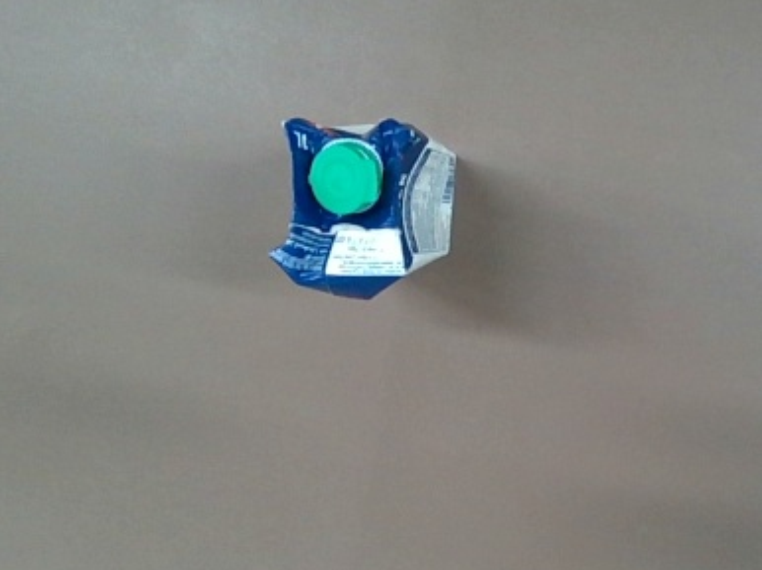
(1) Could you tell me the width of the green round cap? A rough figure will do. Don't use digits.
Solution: Thirty-four millimetres.
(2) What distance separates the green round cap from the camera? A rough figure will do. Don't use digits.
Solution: Three hundred thirty-seven millimetres.
